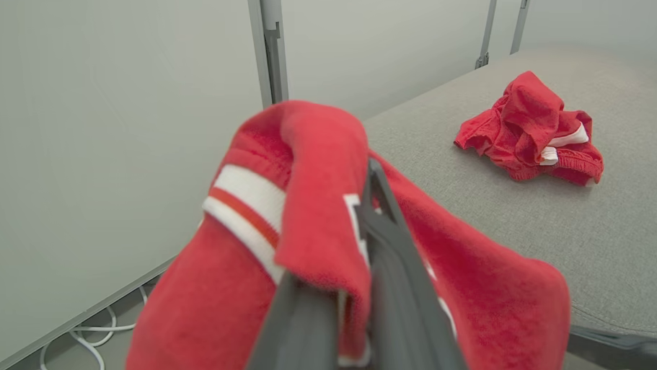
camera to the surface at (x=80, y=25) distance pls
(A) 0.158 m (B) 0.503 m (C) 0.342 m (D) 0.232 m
(B)
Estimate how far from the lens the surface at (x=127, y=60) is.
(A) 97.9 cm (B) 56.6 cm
(B)
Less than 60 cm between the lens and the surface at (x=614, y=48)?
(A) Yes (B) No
(B)
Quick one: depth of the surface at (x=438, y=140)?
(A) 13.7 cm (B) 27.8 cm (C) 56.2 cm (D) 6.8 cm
(C)
